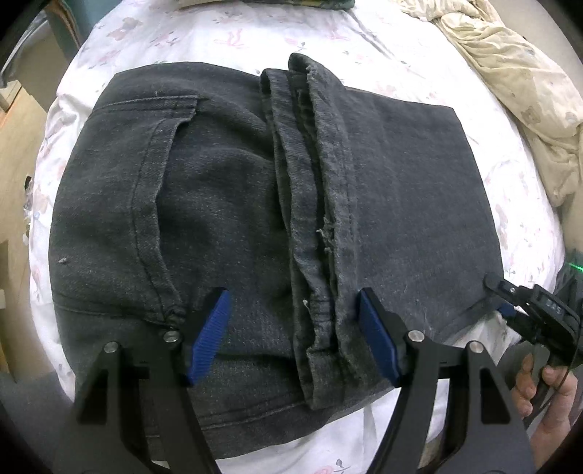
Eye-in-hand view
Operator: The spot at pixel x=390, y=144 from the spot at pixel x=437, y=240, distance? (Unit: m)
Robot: 0.09
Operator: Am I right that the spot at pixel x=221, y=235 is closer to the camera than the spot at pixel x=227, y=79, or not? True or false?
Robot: true
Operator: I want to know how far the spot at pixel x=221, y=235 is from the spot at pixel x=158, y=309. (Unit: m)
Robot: 0.05
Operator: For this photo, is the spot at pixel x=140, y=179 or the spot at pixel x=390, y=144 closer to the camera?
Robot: spot at pixel x=140, y=179
